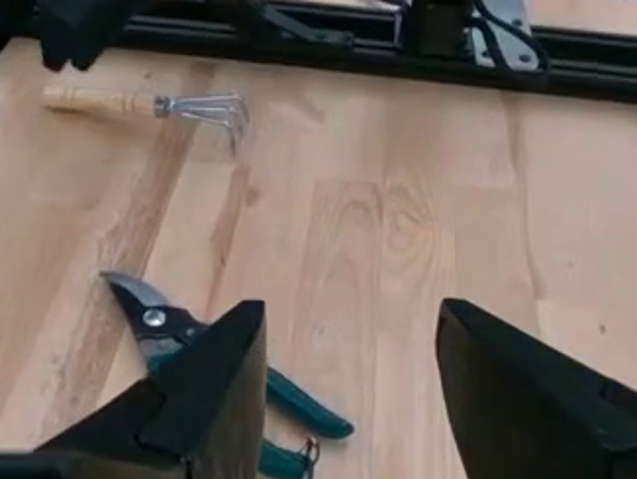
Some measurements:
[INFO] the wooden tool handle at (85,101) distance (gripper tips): 41.5 centimeters
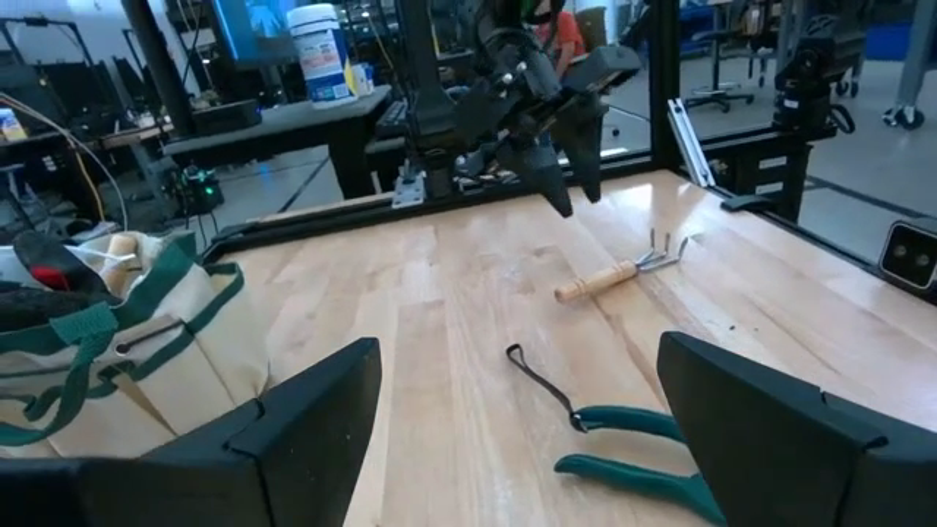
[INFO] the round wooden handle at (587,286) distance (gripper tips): 34.8 centimeters
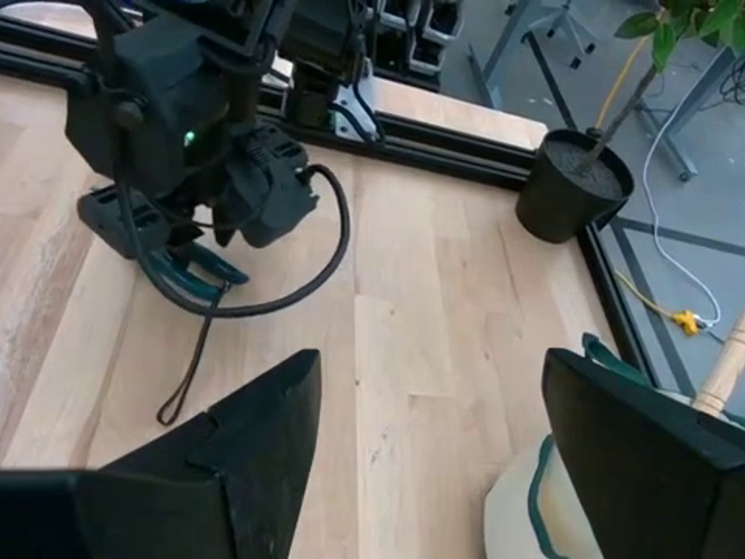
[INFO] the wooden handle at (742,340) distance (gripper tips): 32.1 centimeters
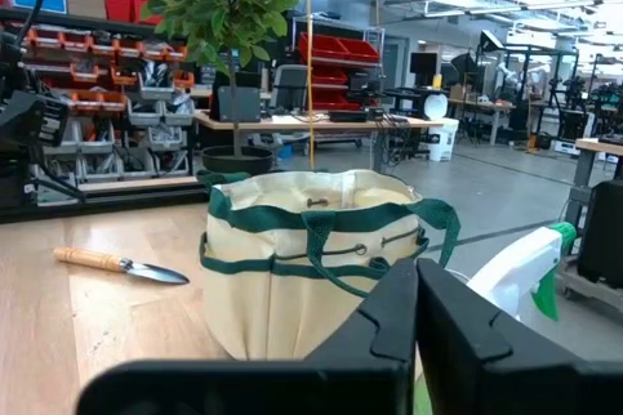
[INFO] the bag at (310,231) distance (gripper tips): 20.5 centimeters
